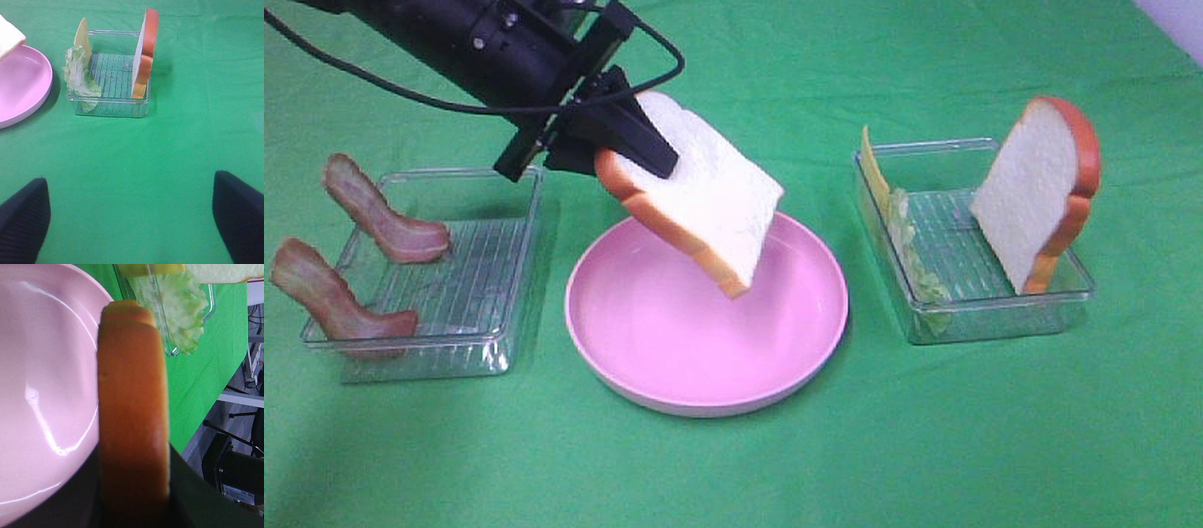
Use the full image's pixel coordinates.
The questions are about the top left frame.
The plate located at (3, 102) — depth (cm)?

46.3 centimeters.

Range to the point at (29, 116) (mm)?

455 millimeters.

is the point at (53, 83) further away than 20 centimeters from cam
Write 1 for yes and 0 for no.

1

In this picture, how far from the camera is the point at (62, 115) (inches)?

18.1 inches.

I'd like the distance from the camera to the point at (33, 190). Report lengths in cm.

10.2 centimeters.

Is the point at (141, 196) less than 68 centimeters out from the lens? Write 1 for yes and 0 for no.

1

